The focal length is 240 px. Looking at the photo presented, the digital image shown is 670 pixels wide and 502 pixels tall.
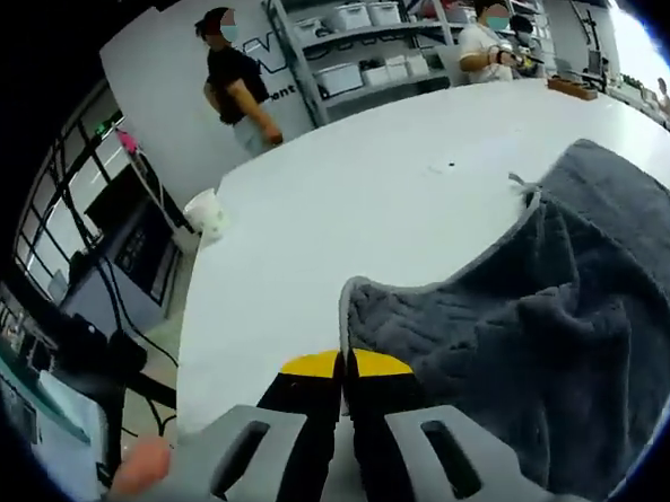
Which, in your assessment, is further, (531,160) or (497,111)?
(497,111)

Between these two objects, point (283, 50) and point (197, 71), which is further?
point (283, 50)

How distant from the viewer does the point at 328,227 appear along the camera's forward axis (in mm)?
333

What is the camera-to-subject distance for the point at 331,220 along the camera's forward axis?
0.34 metres

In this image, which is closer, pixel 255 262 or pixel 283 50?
pixel 255 262

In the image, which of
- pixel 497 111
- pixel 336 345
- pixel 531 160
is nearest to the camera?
pixel 336 345

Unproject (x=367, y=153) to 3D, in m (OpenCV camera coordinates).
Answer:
(0.069, -0.206, 0.477)

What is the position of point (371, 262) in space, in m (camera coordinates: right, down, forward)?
(0.039, 0.012, 0.259)

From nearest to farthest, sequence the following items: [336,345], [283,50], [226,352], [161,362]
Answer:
[336,345], [226,352], [161,362], [283,50]

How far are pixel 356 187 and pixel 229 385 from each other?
0.34m

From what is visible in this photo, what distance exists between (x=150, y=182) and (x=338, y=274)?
2.38 metres

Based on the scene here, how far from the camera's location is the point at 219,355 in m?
0.23

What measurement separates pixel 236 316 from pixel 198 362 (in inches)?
3.14

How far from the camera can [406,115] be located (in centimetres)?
62.0

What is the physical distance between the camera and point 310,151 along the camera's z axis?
2.037ft

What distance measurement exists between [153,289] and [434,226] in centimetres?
208.5

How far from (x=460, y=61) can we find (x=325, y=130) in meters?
1.25

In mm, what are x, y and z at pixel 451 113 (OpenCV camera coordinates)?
(330, -392, 540)

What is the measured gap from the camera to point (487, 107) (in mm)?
516

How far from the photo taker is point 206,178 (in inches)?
82.15

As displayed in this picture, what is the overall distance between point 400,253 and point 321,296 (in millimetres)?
97

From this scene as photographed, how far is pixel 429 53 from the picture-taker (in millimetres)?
1923

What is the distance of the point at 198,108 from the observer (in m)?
1.71
